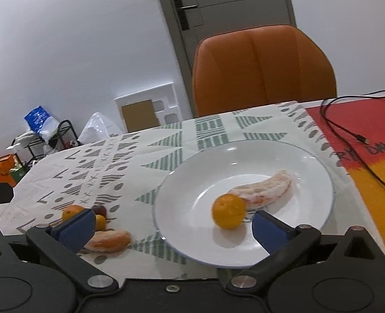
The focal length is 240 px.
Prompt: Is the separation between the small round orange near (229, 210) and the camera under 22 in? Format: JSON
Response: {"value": true}

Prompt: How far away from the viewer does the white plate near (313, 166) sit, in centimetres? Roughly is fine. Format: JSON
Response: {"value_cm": 28}

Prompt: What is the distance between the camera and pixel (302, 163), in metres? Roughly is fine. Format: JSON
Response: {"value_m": 0.29}

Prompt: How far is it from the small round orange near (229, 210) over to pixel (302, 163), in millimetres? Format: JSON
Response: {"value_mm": 120}

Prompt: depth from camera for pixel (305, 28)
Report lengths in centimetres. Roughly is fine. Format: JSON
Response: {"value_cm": 134}

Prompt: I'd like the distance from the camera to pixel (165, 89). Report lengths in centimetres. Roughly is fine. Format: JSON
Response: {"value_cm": 172}

